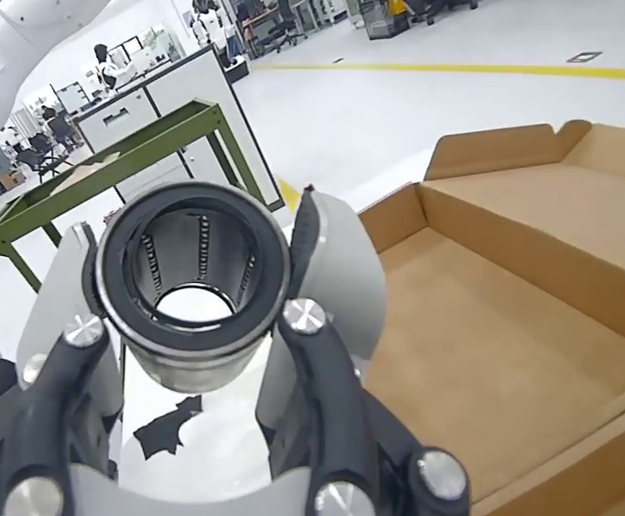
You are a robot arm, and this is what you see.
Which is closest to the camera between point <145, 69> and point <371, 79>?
Point <371, 79>.
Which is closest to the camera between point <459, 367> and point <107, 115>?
Point <459, 367>.
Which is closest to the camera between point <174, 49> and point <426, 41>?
Point <426, 41>.
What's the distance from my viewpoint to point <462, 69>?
~2.7m.
